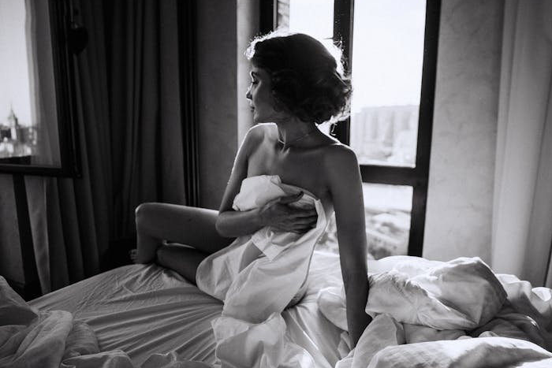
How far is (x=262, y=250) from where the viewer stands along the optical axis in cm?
122

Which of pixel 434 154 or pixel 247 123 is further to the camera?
pixel 247 123

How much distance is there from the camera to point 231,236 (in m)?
1.39

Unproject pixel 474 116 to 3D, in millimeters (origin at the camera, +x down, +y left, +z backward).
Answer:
(-308, -900, -1676)

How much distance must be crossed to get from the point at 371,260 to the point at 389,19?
4.18 feet

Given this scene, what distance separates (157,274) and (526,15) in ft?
5.81

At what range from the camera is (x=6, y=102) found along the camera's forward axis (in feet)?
7.55

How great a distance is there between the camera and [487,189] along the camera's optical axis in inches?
66.4

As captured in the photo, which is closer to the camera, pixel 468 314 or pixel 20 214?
pixel 468 314

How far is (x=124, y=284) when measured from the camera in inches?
52.4

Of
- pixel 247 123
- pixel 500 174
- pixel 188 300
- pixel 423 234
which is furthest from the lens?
pixel 247 123

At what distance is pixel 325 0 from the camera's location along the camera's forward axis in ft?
6.96

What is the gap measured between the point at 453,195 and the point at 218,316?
48.4 inches

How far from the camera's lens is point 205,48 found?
225 cm

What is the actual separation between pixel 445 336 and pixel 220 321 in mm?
590

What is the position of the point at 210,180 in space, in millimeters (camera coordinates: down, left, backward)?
(-25, 412, -2345)

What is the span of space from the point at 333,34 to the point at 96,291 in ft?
5.58

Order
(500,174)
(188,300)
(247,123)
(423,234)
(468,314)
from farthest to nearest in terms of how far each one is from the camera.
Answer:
(247,123) → (423,234) → (500,174) → (188,300) → (468,314)

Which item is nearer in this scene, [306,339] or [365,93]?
[306,339]

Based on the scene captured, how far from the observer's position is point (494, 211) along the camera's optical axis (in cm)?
162

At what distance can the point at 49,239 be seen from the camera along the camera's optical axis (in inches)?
88.1

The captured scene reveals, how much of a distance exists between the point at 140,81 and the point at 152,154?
46cm

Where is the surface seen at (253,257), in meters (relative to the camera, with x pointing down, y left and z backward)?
(0.25, 0.08, -1.29)
